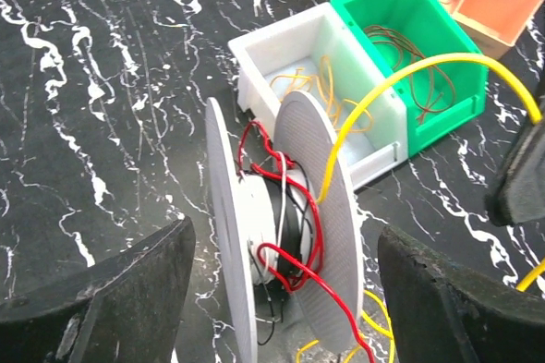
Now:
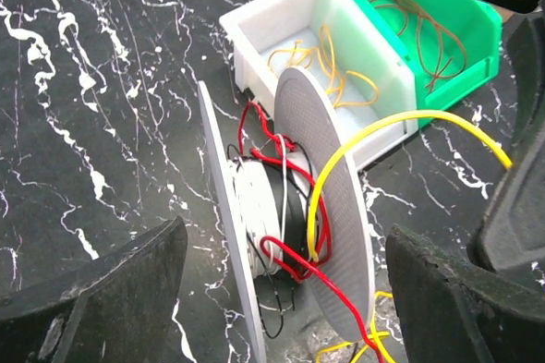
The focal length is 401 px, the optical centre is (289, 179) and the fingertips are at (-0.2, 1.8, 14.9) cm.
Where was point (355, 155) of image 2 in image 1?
[350, 175]
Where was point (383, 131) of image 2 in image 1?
[375, 157]
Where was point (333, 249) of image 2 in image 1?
[325, 261]
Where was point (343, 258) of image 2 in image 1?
[334, 268]
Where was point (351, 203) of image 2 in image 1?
[345, 217]
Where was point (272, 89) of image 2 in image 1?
[274, 110]
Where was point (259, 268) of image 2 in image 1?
[253, 275]
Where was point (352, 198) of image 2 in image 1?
[347, 212]
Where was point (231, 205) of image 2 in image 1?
[236, 211]
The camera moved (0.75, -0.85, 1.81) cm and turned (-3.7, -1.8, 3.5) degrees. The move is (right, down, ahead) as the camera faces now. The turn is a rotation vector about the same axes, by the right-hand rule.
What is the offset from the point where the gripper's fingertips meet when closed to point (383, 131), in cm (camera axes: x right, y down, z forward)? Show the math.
Match in image 1: (375, 157)
Lens distortion: small
With the camera's turn undone = (375, 157) rotated by (3.7, 1.8, -3.5) degrees = (387, 125)
Shift in y = 125 - 131 = -6 px, too small to triangulate
Depth ≈ 38.3 cm
Right of the camera = (x - centre x) * depth / focal length = (383 - 289) * 38.3 / 401 = 9.0 cm
Down from the camera = (y - centre y) * depth / focal length = (131 - 179) * 38.3 / 401 = -4.6 cm
Offset = (right, down, depth) - fingertips = (9.0, -4.6, 38.3) - (-0.2, 1.8, 14.9) = (9.2, -6.4, 23.4) cm
Would the fingertips close on that exact spot? no
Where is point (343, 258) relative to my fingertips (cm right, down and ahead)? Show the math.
Match in image 1: (334, 268)
Lens distortion: small
With the camera's turn undone = (334, 268) rotated by (3.7, 1.8, -3.5) degrees = (351, 238)
Shift in y = 238 - 258 = -20 px
Pixels from centre = 238 - 179 = 59 px
Depth = (focal length * move down - pixels from centre * move ahead) / shift = (401 * (-0.85) - 59 * 1.81) / (-20) = (-340.85 - 106.79) / (-20) = -447.64 / (-20) = 22.4 cm
Right of the camera = (x - centre x) * depth / focal length = (343 - 289) * 22.4 / 401 = 3.0 cm
Down from the camera = (y - centre y) * depth / focal length = (258 - 179) * 22.4 / 401 = 4.4 cm
Offset = (right, down, depth) - fingertips = (3.0, 4.4, 22.4) - (-0.2, 1.8, 14.9) = (3.2, 2.6, 7.5) cm
Would the fingertips close on that exact spot? no
